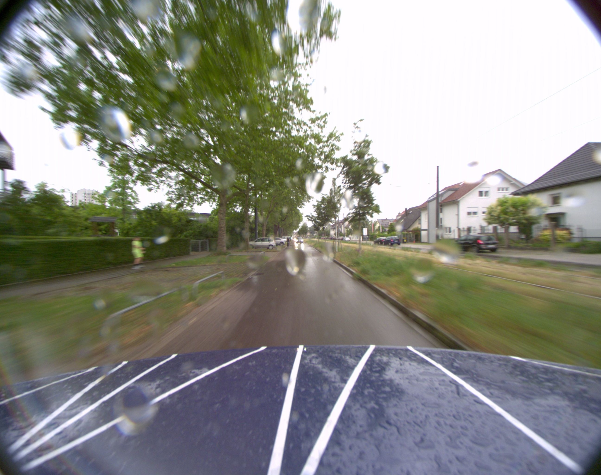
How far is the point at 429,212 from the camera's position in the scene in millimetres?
37742

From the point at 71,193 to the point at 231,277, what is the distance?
1404 inches

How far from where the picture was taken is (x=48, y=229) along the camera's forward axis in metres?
11.0

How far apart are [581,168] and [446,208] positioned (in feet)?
49.2

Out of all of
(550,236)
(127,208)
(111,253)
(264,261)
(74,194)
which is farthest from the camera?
(74,194)

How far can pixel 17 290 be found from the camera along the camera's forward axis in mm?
6980

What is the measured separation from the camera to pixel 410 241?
45.2 meters

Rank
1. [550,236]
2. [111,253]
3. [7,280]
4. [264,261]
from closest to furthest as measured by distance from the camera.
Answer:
[7,280] → [111,253] → [264,261] → [550,236]

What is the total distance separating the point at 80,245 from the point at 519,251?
30.2 m

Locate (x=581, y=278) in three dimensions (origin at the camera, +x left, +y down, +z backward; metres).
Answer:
(-10.48, 1.44, -7.90)

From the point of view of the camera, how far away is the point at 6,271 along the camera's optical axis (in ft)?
22.4

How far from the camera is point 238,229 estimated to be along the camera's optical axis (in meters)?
30.8

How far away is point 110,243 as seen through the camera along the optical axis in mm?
10508

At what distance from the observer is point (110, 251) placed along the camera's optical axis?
1050 cm

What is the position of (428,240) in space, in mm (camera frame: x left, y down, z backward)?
(-24605, 96, -40859)

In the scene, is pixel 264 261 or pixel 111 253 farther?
pixel 264 261

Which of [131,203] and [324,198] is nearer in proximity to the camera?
[324,198]

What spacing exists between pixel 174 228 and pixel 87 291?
11.6 metres

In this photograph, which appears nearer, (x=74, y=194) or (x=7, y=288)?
(x=7, y=288)

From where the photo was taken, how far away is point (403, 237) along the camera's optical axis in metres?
46.1

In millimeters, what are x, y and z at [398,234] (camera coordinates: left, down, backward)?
(-21355, -1209, -46530)

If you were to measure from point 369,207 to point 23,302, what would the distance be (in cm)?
1194

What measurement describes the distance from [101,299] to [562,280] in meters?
14.8
